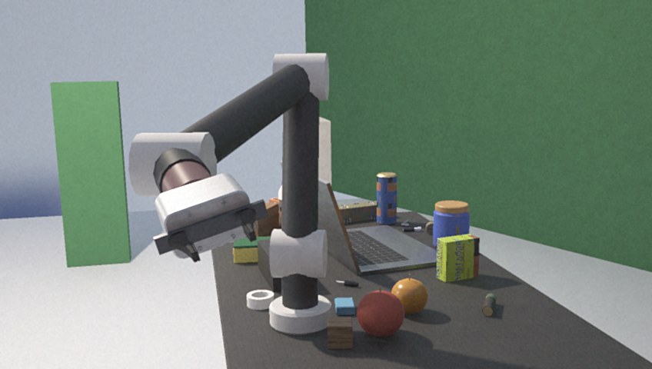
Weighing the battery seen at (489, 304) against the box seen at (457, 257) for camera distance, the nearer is the battery.
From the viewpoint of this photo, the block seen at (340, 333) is 96.9 cm away.
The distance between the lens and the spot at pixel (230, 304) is 116.7 cm.
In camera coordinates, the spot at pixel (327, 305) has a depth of 105.7 cm.
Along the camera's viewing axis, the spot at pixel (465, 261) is 127.2 cm out.
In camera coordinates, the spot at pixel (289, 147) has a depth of 104.3 cm.
